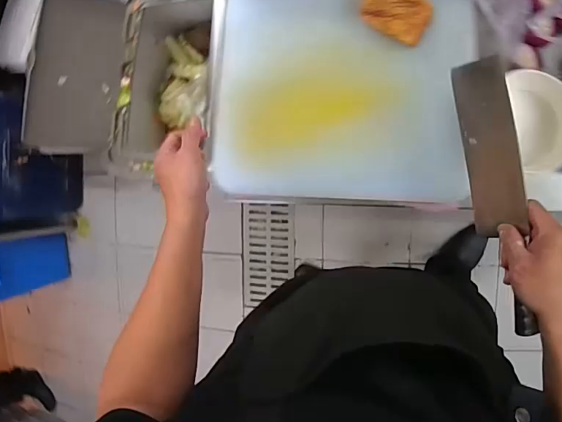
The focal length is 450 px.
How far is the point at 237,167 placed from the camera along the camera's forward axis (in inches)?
27.59

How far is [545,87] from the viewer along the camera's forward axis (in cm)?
53.7

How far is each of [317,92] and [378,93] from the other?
0.09 metres

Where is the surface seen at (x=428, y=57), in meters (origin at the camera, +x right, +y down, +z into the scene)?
(0.208, -0.220, 0.591)

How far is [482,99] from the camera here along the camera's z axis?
44.2 cm

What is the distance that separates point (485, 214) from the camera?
473 mm

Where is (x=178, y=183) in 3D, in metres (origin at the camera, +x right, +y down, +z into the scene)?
(-0.122, -0.032, 0.525)

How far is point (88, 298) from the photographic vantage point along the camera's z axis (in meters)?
2.00

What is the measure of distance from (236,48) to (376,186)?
30.9 cm

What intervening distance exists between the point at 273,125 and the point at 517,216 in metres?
0.38

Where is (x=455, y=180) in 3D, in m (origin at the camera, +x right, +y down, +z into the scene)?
(0.248, -0.042, 0.606)

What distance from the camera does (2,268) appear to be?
1.55 m

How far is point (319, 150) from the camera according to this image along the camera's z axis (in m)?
0.66

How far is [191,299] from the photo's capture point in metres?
0.50

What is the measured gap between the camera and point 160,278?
481mm

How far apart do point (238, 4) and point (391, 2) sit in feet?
0.86
